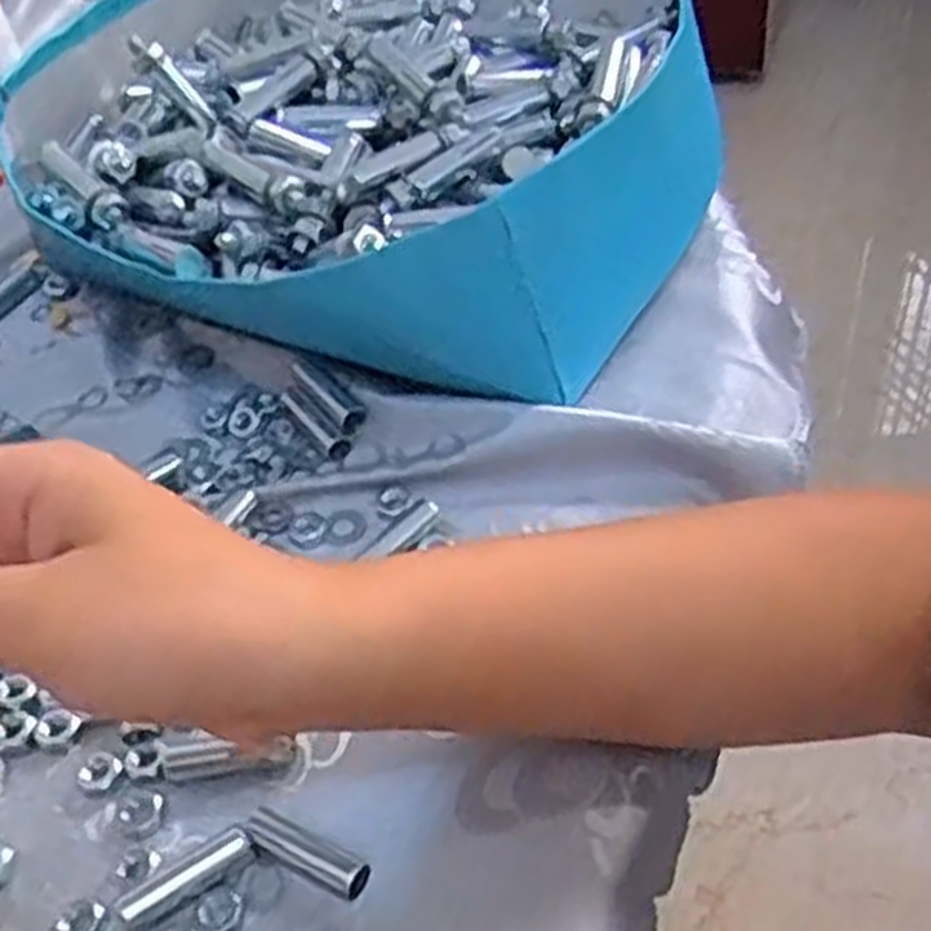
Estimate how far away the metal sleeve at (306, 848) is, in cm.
31.3
